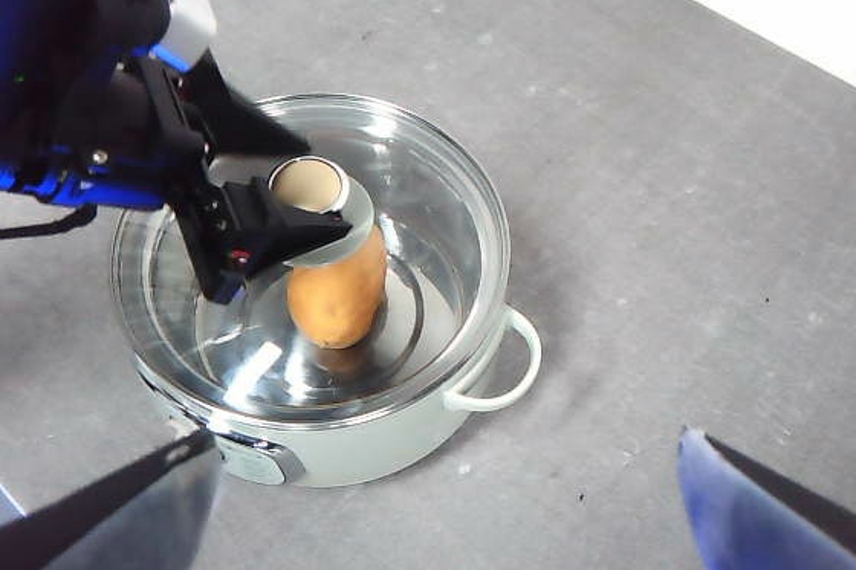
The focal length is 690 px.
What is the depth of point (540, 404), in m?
0.530
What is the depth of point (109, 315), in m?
0.545
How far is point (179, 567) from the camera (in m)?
0.113
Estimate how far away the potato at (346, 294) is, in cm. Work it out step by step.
True size ≈ 6.9 cm
Edge pixels: (294, 322), (384, 274)
Size in the image = sqrt((384 - 294)^2 + (322 - 274)^2) = 102 px
Depth = focal length * true size / size in the image = 690 * 6.9 / 102 = 46.7 cm
